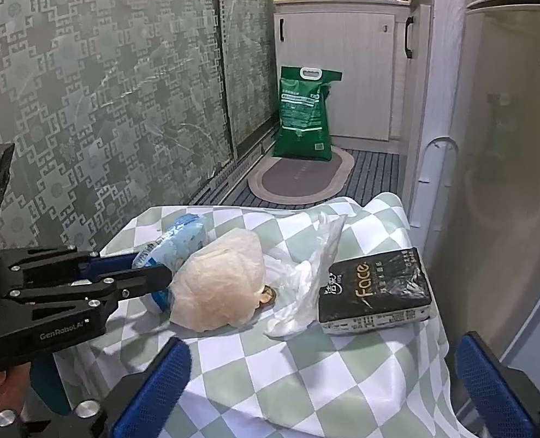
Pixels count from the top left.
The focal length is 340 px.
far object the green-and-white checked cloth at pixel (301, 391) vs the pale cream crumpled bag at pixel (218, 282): The pale cream crumpled bag.
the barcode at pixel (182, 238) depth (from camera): 23.9 cm.
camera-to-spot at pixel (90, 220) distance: 65.1 cm.
